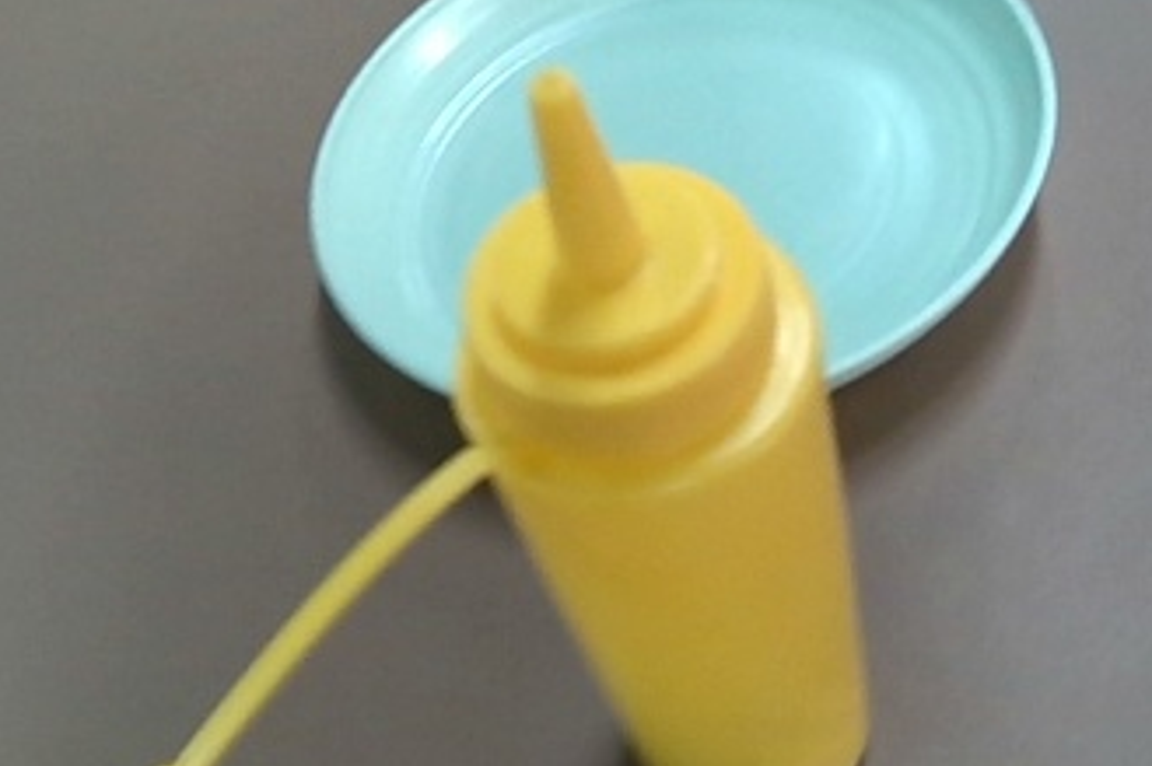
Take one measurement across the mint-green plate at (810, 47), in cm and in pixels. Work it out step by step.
True size ≈ 19.7 cm
Edges: (325, 146), (1053, 127)
Size in the image = √((1053 − 325)² + (146 − 127)²) = 728 px
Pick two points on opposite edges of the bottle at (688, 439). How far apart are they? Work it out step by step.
True size ≈ 4.5 cm
Edges: (520, 528), (821, 370)
Size in the image = √((821 − 520)² + (528 − 370)²) = 340 px
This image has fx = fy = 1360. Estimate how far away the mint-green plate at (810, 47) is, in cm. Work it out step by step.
Depth = focal length × true size ÷ size in the image = 1360 × 19.7 ÷ 728 = 36.8 cm
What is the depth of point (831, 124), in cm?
37.4
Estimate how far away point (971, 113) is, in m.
0.358
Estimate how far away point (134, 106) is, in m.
0.460
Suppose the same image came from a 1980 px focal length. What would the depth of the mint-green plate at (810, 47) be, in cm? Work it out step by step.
Depth = focal length × true size ÷ size in the image = 1980 × 19.7 ÷ 728 = 53.6 cm
